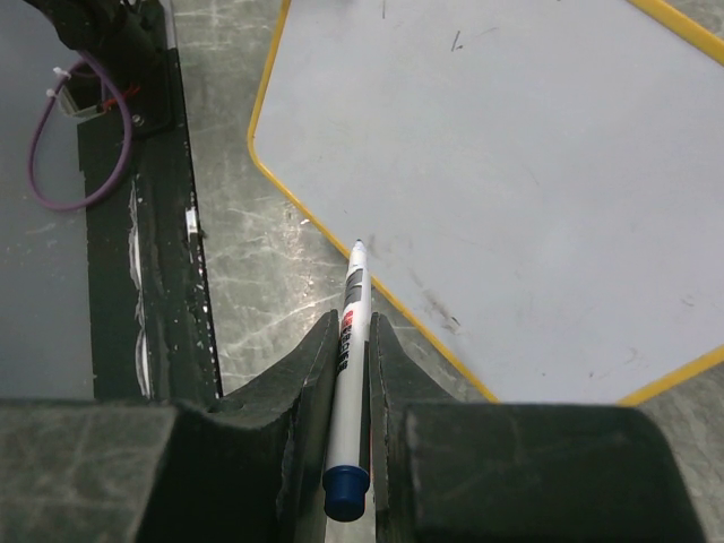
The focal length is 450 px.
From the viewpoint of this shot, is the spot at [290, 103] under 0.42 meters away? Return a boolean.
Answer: true
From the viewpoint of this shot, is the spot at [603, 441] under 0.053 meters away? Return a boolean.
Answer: true
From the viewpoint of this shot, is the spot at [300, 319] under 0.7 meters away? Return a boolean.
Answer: true
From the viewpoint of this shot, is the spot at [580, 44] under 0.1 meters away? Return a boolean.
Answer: false
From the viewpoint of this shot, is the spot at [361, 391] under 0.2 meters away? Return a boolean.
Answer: true
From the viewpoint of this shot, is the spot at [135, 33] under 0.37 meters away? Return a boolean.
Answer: false
